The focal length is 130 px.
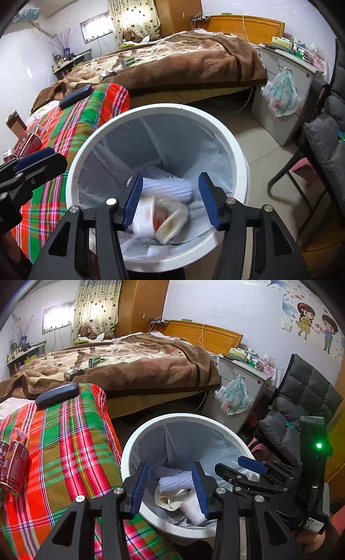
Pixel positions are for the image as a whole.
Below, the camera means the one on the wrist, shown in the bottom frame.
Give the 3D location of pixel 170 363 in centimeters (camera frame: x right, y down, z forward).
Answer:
(-0.7, -41.2, 72.9)

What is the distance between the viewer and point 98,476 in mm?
155

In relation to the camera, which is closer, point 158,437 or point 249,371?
point 158,437

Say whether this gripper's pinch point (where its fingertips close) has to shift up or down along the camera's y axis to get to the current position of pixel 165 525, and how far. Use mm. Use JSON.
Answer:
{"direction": "down", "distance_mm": 76}

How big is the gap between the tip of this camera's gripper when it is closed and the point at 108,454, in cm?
11.9

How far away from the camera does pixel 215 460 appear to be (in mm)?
292

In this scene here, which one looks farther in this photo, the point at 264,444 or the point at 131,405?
the point at 131,405

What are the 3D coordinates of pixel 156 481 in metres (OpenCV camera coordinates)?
(-0.035, 0.126, 0.310)

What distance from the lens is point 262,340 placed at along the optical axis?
782mm

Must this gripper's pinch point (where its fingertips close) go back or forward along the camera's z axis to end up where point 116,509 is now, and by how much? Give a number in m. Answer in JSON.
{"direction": "back", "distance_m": 0.074}

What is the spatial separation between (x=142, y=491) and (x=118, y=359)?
2.900 ft

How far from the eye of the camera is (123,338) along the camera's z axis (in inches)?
56.68

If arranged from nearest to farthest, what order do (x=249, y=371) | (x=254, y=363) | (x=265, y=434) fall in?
(x=265, y=434) < (x=249, y=371) < (x=254, y=363)

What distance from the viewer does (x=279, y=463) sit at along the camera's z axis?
158 mm

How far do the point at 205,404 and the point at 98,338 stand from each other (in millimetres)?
2120

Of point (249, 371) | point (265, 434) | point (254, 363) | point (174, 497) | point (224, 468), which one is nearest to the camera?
point (224, 468)

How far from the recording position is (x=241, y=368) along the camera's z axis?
73.0cm

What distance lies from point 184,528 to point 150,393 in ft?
2.167

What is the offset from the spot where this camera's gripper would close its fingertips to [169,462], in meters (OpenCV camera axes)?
(-0.003, 0.050, 0.219)

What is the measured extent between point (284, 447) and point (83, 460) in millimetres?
639

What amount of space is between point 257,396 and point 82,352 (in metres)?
1.415

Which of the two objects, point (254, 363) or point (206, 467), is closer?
point (206, 467)

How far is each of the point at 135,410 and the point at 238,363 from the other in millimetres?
734

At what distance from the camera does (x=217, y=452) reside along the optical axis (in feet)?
0.953

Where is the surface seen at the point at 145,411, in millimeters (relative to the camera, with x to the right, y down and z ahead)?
(-199, -153, 1026)

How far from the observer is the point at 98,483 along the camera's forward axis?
0.484 ft

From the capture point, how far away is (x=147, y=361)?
647mm
